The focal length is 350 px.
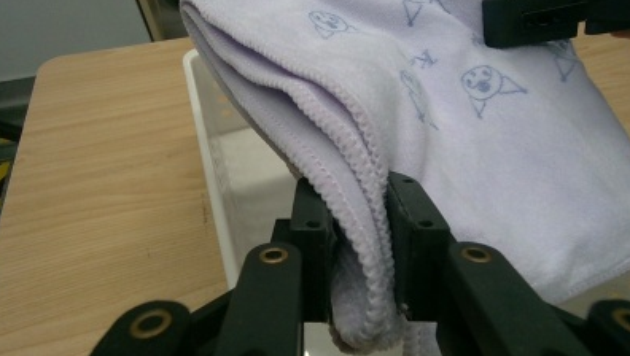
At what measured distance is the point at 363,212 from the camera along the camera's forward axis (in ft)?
0.287

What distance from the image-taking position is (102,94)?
0.368 m

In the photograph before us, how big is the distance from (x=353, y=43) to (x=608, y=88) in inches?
16.10

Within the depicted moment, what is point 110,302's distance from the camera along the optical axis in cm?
22.9

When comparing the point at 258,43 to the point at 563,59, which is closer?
the point at 258,43

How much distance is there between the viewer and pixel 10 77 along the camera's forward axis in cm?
117.4

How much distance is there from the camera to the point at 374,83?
0.109 meters

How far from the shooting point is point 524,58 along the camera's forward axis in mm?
168

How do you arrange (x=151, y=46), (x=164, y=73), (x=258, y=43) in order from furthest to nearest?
1. (x=151, y=46)
2. (x=164, y=73)
3. (x=258, y=43)

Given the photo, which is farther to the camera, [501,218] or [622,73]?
[622,73]

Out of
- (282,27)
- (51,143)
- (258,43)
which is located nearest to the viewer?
(258,43)

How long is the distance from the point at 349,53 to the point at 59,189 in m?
0.280

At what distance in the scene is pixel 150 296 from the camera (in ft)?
0.760

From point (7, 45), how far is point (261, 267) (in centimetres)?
148.2

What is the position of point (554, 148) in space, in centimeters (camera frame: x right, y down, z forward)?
(10.5, -1.3, 14.9)

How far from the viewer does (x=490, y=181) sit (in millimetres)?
126

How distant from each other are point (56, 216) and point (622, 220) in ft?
1.164

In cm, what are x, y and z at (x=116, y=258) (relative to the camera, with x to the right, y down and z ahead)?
(-14.3, 5.8, 24.9)

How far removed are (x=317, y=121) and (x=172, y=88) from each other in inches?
13.16

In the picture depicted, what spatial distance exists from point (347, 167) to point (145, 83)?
0.364m

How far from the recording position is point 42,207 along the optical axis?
0.906 ft

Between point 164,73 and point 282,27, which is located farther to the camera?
point 164,73

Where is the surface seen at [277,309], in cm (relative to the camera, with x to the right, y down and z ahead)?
(-0.6, 2.1, 5.5)
